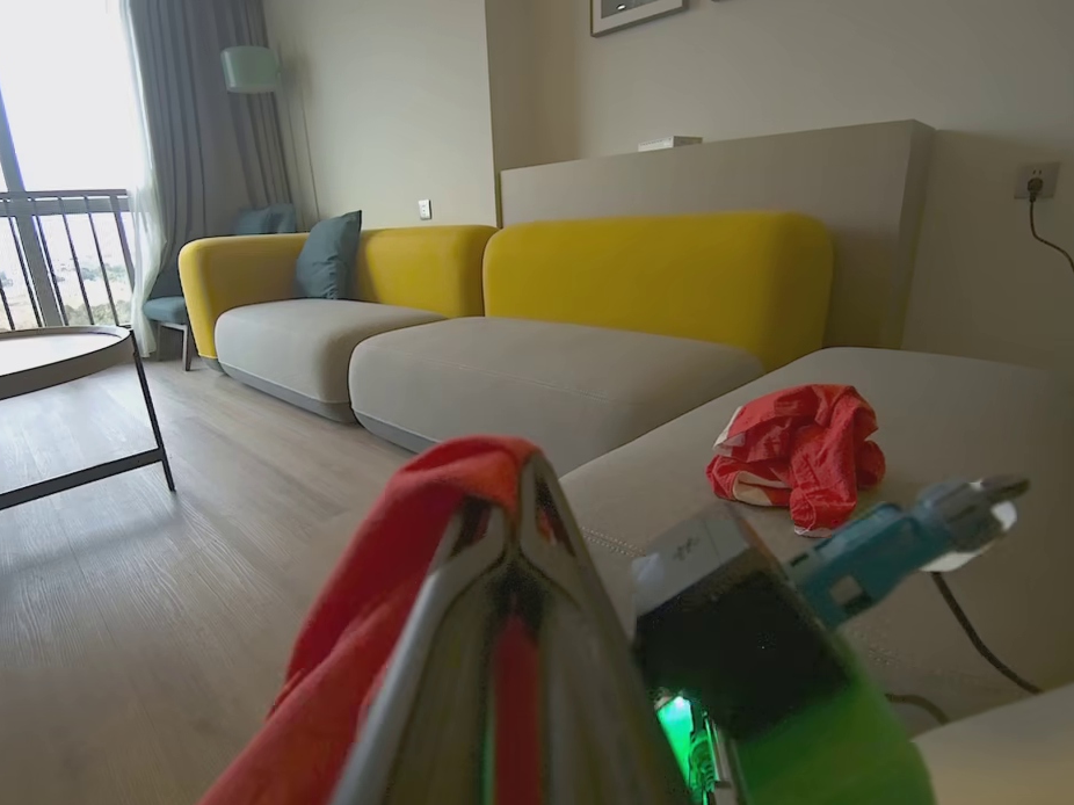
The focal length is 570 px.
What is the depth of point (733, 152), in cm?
159.4
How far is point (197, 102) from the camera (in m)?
2.93
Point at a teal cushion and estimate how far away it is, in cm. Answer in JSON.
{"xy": [326, 262], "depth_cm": 246.4}
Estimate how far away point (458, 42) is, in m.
2.23
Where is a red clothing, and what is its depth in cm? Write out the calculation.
Position in the image: (795, 459)
Endpoints: (778, 505), (832, 385)
Size in the image = sqrt((832 - 778)^2 + (505 - 385)^2) = 132 px
Actual size ≈ 13.4 cm
Depth = focal length * actual size / size in the image = 570 * 13.4 / 132 = 57.9 cm
